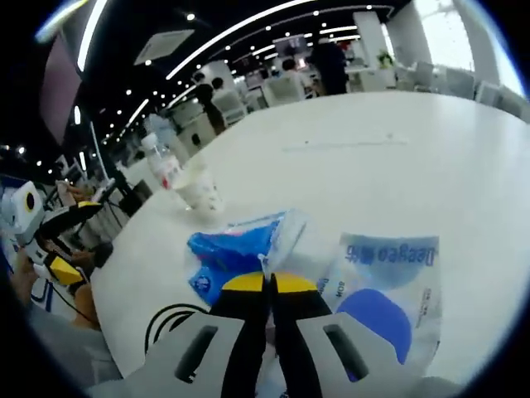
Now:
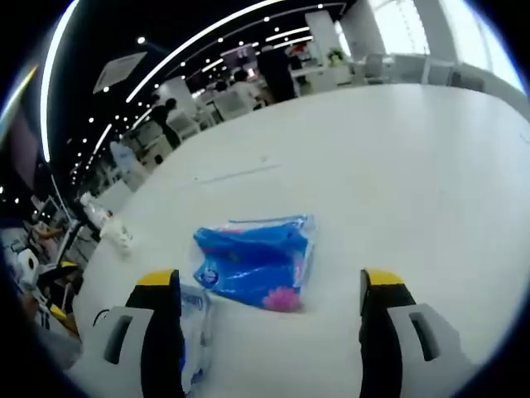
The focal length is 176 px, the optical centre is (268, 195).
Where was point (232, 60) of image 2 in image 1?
[282, 49]
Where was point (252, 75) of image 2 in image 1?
[302, 66]
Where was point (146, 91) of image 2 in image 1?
[188, 71]
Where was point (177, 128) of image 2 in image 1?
[223, 108]
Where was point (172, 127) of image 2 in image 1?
[217, 106]
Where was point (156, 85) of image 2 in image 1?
[198, 66]
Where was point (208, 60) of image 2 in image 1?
[253, 48]
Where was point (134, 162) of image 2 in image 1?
[173, 136]
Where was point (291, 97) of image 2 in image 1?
[343, 92]
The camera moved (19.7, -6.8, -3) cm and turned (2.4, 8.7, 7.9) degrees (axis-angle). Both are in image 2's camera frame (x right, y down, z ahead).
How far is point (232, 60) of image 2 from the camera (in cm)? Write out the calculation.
In image 1: (282, 49)
Lens distortion: too large to triangulate
Estimated depth ≈ 235.7 cm
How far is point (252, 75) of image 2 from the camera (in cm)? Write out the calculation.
In image 1: (302, 66)
Lens distortion: too large to triangulate
Estimated depth ≈ 255.5 cm
